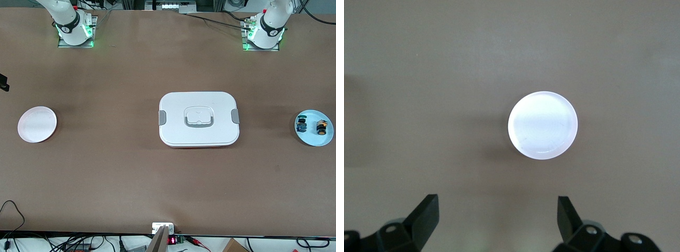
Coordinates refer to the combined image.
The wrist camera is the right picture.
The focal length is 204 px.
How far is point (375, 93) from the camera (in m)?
0.536
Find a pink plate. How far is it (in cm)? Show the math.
Pixel: (542, 125)
Edge pixels: (507, 125), (578, 125)
Span in pixels = 578 - 507 = 71 px
True span ≈ 18.6 cm
Depth = focal length * true span / span in pixels = 204 * 18.6 / 71 = 53.4 cm
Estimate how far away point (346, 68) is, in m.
0.522
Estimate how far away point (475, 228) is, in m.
0.625
